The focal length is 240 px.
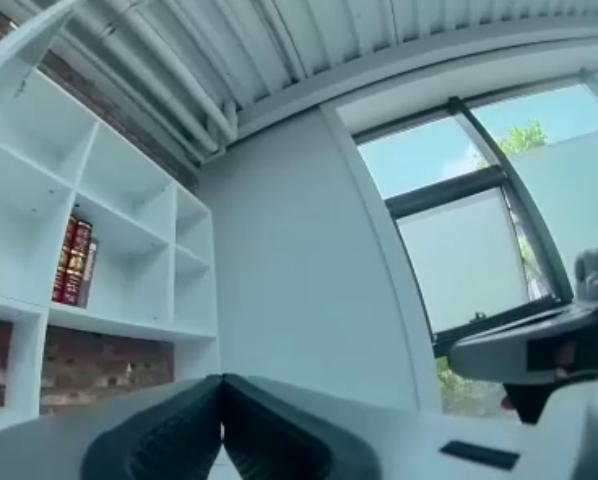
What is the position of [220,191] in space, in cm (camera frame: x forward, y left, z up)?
(159.6, 52.1, 34.1)

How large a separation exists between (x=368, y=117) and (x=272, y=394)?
1.987 metres

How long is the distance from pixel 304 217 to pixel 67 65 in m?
1.513

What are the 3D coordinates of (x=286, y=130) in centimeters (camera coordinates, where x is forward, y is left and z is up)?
(165.6, 5.6, 75.1)

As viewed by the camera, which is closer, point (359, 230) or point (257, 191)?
point (359, 230)

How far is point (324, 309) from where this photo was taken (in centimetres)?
113.6

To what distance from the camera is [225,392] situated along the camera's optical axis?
0.094m

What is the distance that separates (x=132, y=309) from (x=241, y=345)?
1.962 feet

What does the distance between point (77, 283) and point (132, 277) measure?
1.058 feet

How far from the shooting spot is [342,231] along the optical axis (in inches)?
50.00

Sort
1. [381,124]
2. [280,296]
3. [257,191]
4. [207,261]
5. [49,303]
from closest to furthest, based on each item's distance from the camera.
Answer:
[49,303]
[207,261]
[280,296]
[257,191]
[381,124]

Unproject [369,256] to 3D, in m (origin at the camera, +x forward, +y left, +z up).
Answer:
(1.189, -0.331, -0.073)

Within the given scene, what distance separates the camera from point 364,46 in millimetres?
1525

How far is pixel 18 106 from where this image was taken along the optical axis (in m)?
0.380

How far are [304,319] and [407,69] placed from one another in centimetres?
175.2

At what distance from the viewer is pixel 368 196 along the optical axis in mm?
1310

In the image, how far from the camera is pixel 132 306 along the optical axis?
28.38 inches

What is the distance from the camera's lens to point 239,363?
1.109m

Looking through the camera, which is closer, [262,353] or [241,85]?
[262,353]

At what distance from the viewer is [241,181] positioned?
1582 mm

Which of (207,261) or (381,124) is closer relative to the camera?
(207,261)

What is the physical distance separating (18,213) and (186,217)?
750mm

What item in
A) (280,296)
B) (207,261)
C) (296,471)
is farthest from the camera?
(280,296)
